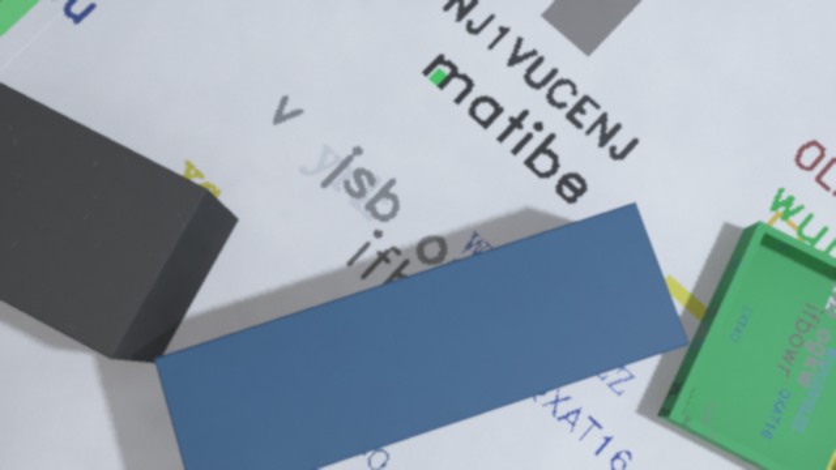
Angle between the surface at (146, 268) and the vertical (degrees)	90 degrees
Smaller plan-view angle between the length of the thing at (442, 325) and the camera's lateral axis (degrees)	18 degrees
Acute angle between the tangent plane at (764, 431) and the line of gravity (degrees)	90 degrees
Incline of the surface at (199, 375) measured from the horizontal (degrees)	0 degrees
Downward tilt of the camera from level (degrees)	80 degrees
